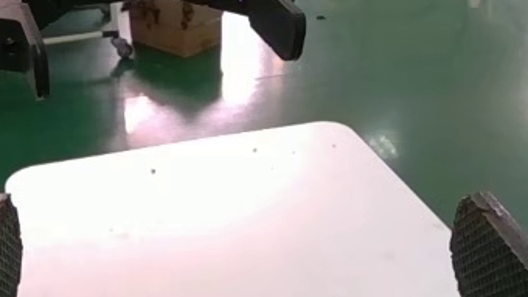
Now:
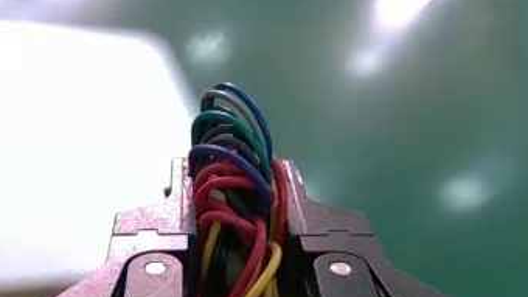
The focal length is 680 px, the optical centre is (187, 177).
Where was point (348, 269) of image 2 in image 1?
on the gripper
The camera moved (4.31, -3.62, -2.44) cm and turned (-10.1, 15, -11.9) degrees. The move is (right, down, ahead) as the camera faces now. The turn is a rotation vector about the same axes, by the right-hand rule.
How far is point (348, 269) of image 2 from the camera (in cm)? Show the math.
Match in image 1: it moves with the camera, so can't triangulate
Estimated depth ≈ 11.0 cm
